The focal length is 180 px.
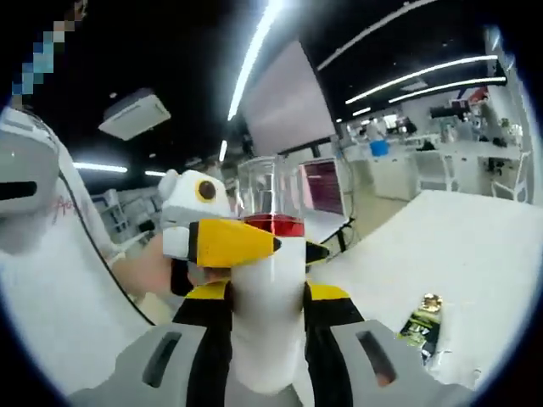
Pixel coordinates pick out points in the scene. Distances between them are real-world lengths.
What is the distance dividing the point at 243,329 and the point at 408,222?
2.830 feet

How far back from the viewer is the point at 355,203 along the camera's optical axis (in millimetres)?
3006

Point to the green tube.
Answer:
(420, 324)

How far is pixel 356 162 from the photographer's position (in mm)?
3274

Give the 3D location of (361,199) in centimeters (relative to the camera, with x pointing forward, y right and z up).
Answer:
(304.3, 173.1, 8.5)

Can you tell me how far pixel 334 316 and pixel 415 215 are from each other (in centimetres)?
90.8

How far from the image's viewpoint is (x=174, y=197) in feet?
0.56

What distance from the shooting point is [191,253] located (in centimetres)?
11.1

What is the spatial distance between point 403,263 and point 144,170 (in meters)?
5.70

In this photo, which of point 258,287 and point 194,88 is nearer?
point 258,287

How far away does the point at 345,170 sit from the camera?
353.3cm

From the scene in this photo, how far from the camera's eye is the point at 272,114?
669 mm

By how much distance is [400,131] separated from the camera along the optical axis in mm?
4084

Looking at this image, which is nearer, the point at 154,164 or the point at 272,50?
the point at 272,50

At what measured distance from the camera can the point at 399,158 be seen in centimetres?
204.9

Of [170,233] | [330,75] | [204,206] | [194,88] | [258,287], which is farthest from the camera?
[330,75]

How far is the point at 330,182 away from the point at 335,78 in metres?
3.90

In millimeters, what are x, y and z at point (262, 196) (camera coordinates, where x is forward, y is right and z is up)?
(99, -3, 4)

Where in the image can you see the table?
(474,254)
